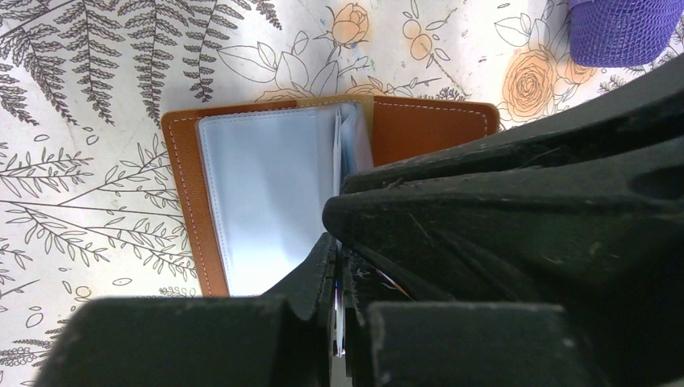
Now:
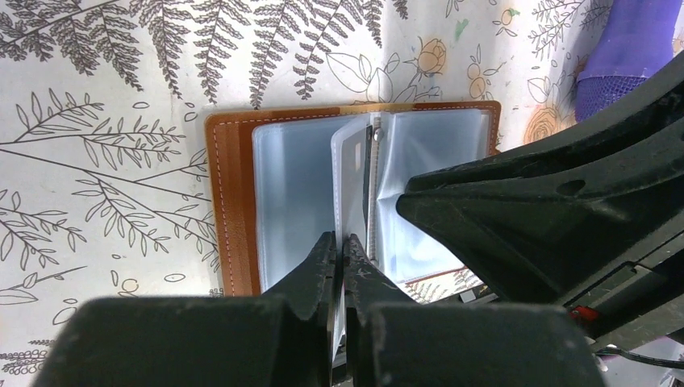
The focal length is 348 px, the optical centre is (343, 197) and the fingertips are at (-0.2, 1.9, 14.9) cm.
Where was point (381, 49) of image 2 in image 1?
[282, 31]
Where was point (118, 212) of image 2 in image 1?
[52, 233]
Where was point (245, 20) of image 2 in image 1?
[118, 36]
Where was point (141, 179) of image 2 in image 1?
[63, 202]
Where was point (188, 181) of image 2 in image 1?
[108, 197]
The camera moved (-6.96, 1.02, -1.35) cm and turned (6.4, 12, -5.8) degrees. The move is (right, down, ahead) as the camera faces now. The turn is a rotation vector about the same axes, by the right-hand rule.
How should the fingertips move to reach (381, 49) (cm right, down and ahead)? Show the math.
In image 1: (282, 31)
Lens distortion: small
With the camera's turn undone = (282, 31) rotated by (-6.4, -12, 5.8) degrees = (224, 60)
Disparity in x = 224 - 381 = -157 px
Pixels from centre = 224 - 343 = -119 px
Depth = (focal length × move right - pixels from centre × move ahead) / disparity = (348 × (-6.96) - (-119) × (-1.35)) / (-157) = (-2422.08 - 160.65) / (-157) = -2582.73 / (-157) = 16.5 cm
Right of the camera = (x - centre x) × depth / focal length = (381 - 343) × 16.5 / 348 = 1.8 cm
Down from the camera = (y - centre y) × depth / focal length = (49 - 197) × 16.5 / 348 = -7.0 cm
Offset = (right, down, depth) - fingertips = (1.8, -7.0, 16.5) - (-0.2, 1.9, 14.9) = (2.0, -8.9, 1.6) cm
Would closing now pinch that exact spot? no
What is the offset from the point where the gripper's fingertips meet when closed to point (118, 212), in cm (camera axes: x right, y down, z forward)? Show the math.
In image 1: (52, 233)
Lens distortion: small
With the camera's turn undone = (52, 233) rotated by (-6.4, -12, 5.8) degrees = (-113, 245)
Disparity in x = -113 - 118 = -231 px
Pixels from centre = -113 - 343 = -456 px
Depth = (focal length × move right - pixels from centre × move ahead) / disparity = (348 × (-6.96) - (-456) × (-1.35)) / (-231) = (-2422.08 - 615.6) / (-231) = -3037.68 / (-231) = 13.2 cm
Right of the camera ≈ -8.7 cm
Down from the camera ≈ 0.6 cm
Offset = (right, down, depth) - fingertips = (-8.7, 0.6, 13.2) - (-0.2, 1.9, 14.9) = (-8.5, -1.3, -1.7) cm
Would closing now pinch that exact spot? no
